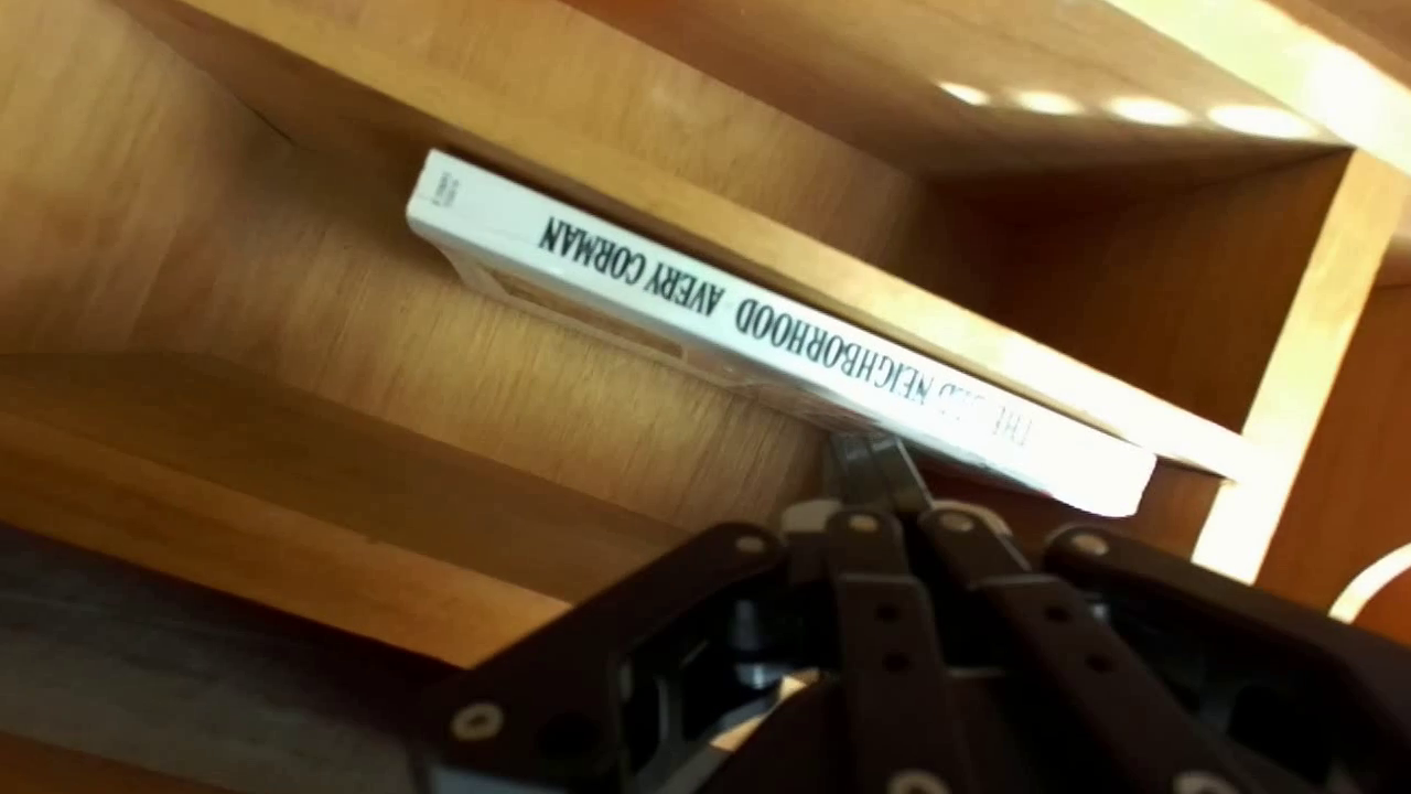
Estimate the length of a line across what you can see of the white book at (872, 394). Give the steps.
Physical span ~ 17.8 cm
Edge pixels: (411, 200), (1137, 506)
Span in pixels = sqrt((1137 - 411)**2 + (506 - 200)**2) = 788 px
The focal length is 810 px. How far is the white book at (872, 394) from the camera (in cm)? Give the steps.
Depth = focal length * physical span / span in pixels = 810 * 17.8 / 788 = 18.3 cm
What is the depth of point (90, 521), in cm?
14.1
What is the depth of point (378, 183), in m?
0.275
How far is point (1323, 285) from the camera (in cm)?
19.0
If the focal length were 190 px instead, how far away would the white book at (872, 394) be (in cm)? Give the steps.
Depth = focal length * physical span / span in pixels = 190 * 17.8 / 788 = 4.3 cm
